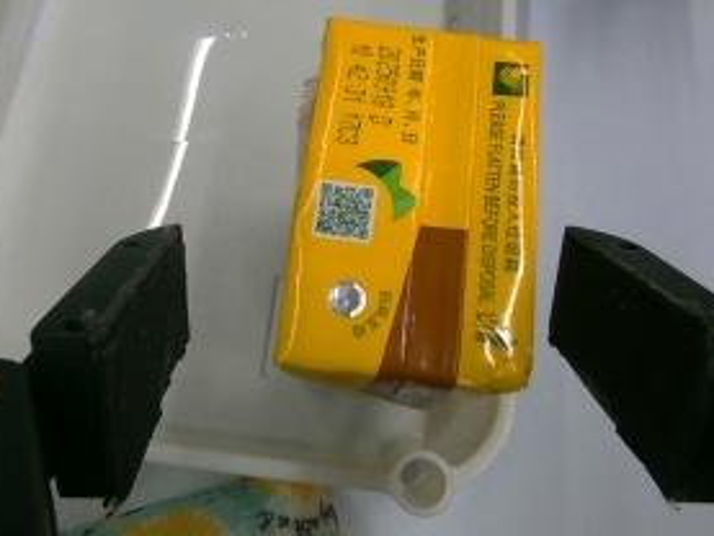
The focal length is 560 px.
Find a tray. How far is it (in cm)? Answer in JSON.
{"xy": [88, 117], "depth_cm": 22.5}
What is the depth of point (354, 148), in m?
0.095
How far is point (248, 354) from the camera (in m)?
0.193
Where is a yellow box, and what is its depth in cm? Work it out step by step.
Location: (408, 310)
Opposite edges: (298, 201), (535, 232)
Apparent span = √((535 - 298)² + (232 - 201)²) = 239 px
Actual span ≈ 3.9 cm
Distance = focal length · actual span / apparent span = 560 · 3.9 / 239 = 9.1 cm
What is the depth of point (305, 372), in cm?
8.7
